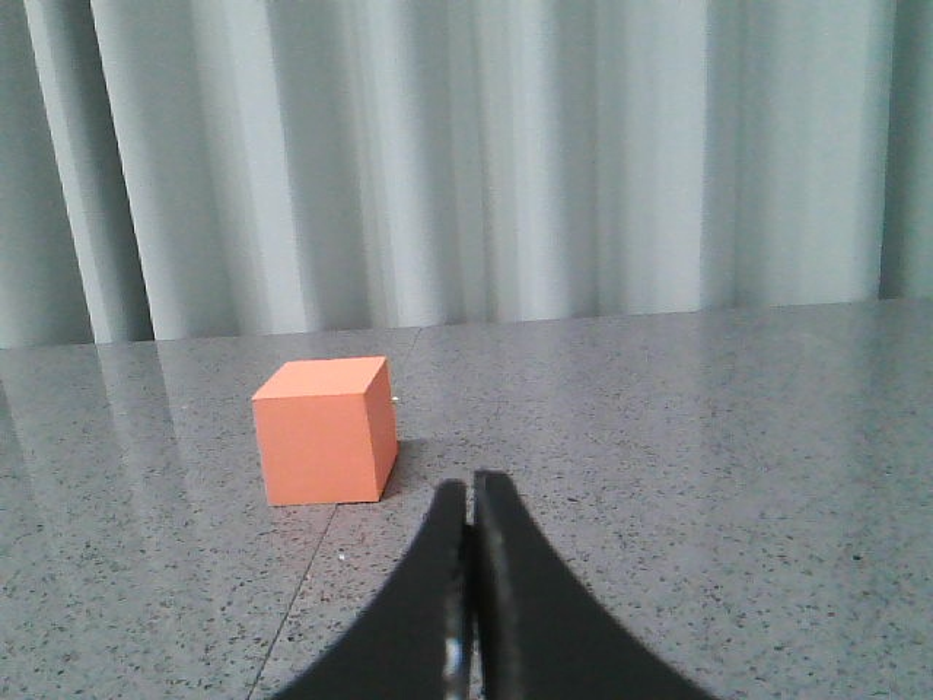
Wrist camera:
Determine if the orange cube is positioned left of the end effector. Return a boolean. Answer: True
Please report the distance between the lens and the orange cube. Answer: 14.6 inches
